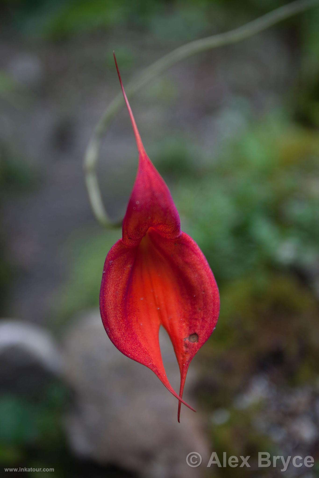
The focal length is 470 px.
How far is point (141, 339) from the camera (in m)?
0.130
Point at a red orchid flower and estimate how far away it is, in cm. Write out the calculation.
Pixel: (157, 279)
Opposite edges: (116, 63), (180, 410)
Size in the image = √((180 - 116)² + (410 - 63)²) = 353 px
True size ≈ 9.8 cm
Distance from the camera = focal length · true size / size in the image = 470 · 9.8 / 353 = 13.0 cm
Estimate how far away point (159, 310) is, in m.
0.134
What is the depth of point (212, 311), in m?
0.130
